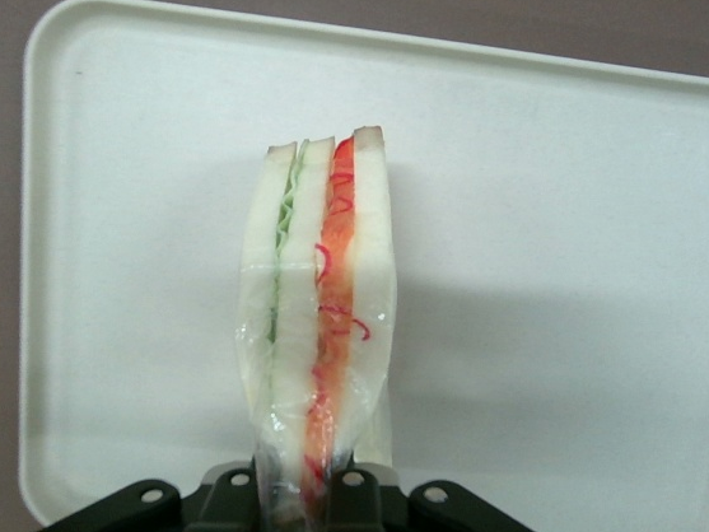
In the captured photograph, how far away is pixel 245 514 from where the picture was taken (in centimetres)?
10.1

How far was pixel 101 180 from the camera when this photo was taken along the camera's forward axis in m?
0.235

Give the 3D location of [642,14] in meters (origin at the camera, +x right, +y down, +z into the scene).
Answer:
(0.132, -0.115, 0.232)

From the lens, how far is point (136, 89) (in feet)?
0.756

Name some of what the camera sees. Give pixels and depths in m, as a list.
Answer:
- sandwich (316, 316): 0.139 m
- tray (573, 251): 0.244 m

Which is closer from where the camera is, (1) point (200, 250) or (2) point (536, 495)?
(1) point (200, 250)

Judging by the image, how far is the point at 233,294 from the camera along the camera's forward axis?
0.244 metres

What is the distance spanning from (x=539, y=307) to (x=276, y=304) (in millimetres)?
157

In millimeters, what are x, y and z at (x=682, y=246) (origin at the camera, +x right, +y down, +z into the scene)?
(163, -10, 245)

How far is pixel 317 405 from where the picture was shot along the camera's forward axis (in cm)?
13.1

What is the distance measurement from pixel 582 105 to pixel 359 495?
209 millimetres

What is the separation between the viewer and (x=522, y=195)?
24.0cm

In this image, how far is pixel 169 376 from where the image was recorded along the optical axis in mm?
249

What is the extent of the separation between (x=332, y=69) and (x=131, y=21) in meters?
0.093

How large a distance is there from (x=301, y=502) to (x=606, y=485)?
0.214 m

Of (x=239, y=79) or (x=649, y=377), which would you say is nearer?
(x=239, y=79)

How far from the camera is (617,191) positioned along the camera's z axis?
241 mm
